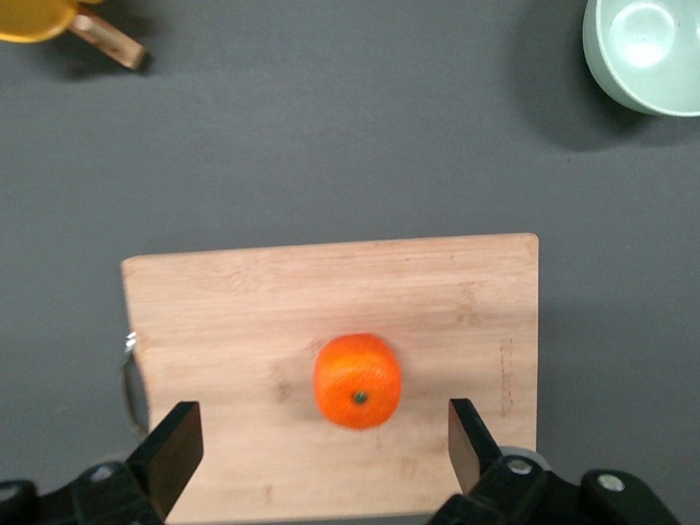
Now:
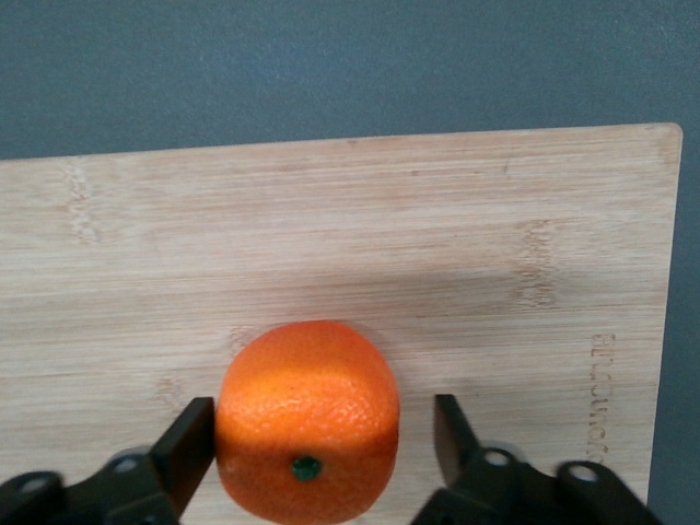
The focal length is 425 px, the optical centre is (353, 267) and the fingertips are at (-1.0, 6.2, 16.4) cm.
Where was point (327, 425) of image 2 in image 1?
[369, 378]
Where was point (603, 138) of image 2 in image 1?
[499, 242]
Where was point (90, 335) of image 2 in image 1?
[237, 342]
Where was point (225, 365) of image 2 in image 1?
[309, 357]
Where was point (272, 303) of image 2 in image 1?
[334, 324]
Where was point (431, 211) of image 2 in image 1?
[415, 278]
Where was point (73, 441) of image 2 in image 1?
[224, 400]
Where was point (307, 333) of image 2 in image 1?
[356, 339]
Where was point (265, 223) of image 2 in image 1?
[332, 284]
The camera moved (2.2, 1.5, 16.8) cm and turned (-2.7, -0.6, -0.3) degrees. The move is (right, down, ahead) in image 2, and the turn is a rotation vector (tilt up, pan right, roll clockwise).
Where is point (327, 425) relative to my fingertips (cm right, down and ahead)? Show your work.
In image 1: (369, 378)
Lens distortion: small
With the camera's turn undone = (369, 378) rotated by (2.7, 0.6, 0.3) degrees = (373, 357)
Disparity in y = 357 − 425 = -68 px
Pixels from centre = 357 − 267 = 90 px
Depth = (focal length × move down − pixels from centre × move ahead) / disparity = (425 × 1.5 − 90 × 16.8) / (-68) = (637.5 − 1512) / (-68) = -874.5 / (-68) = 12.9 cm
Right of the camera = (x − centre x) × depth / focal length = (327 − 353) × 12.9 / 425 = -0.8 cm
Down from the camera = (y − centre y) × depth / focal length = (425 − 267) × 12.9 / 425 = 4.8 cm
From the fingertips = (right, down, depth) − fingertips = (-0.8, 4.8, 12.9) − (-1.0, 6.2, 16.4) = (0.2, -1.4, -3.5) cm
Is that point where the fingertips would close? maybe
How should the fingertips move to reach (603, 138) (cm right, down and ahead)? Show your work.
In image 1: (499, 242)
Lens distortion: small
With the camera's turn undone = (499, 242) rotated by (2.7, 0.6, 0.3) degrees = (505, 222)
Disparity in x = 505 − 603 = -98 px
Pixels from centre = 505 − 353 = 152 px
Depth = (focal length × move right − pixels from centre × move ahead) / disparity = (425 × 2.2 − 152 × 16.8) / (-98) = (935 − 2553.6) / (-98) = -1618.6 / (-98) = 16.5 cm
Right of the camera = (x − centre x) × depth / focal length = (603 − 353) × 16.5 / 425 = 9.7 cm
Down from the camera = (y − centre y) × depth / focal length = (138 − 267) × 16.5 / 425 = -5.0 cm
From the fingertips = (right, down, depth) − fingertips = (9.7, -5.0, 16.5) − (-1.0, 6.2, 16.4) = (10.7, -11.2, 0.1) cm
Is that point where the fingertips would close? no
